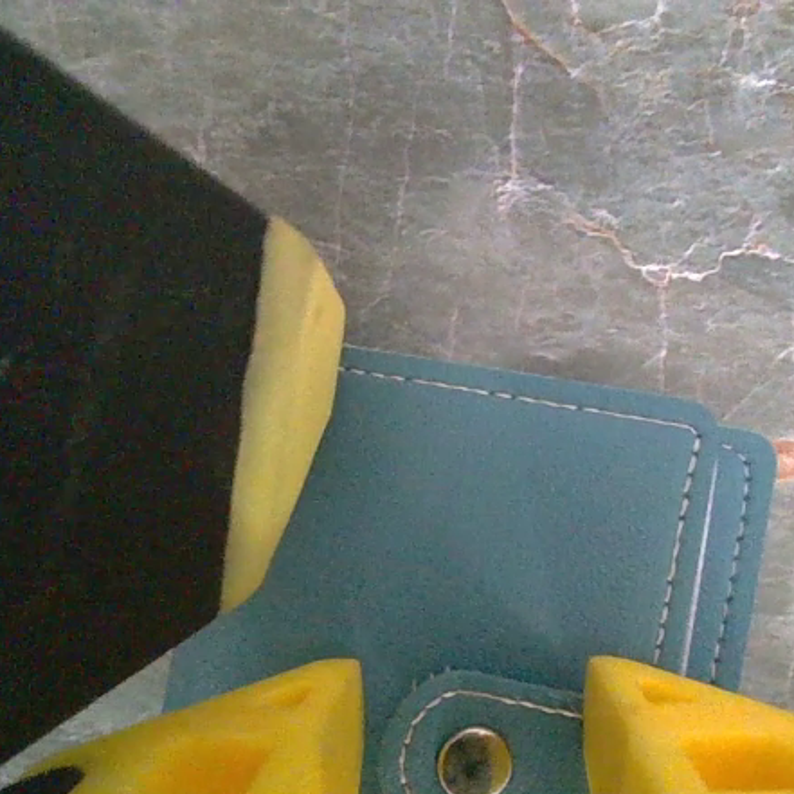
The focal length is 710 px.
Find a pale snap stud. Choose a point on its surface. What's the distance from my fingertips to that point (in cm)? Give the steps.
Where the fingertips would meet: pixel (472, 691), depth ≈ 9.3 cm
Pale snap stud: pixel (467, 764), depth ≈ 9.5 cm
Ahead = object depth - fingertip depth = 9.5 - 9.3 = 0.2 cm
Right of the fingertips ≈ -0.1 cm
Down from the fingertips ≈ 1.0 cm
Total distance = sqrt(ahead^2 + right^2 + down^2) = sqrt(0.2^2 + (-0.1)^2 + 1.0^2) = 1.0 cm
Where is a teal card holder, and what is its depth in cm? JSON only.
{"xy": [517, 524], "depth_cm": 9.6}
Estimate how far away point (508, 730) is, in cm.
9.4
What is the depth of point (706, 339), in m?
0.106
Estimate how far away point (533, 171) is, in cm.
10.8
